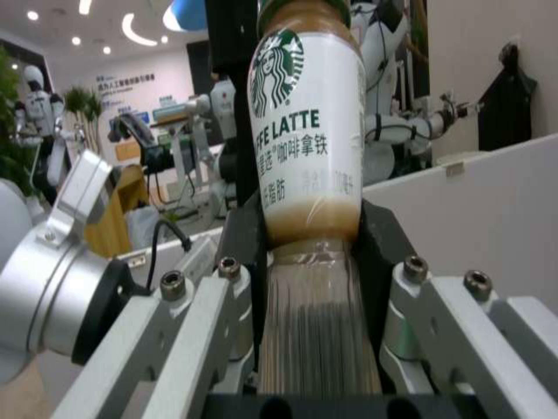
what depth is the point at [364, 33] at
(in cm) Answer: 108.8cm
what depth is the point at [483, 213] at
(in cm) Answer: 66.5cm
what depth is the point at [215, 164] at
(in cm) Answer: 239.7cm
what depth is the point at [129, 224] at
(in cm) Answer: 202.2cm
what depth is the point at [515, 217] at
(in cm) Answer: 68.2cm
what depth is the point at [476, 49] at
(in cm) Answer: 149.7cm
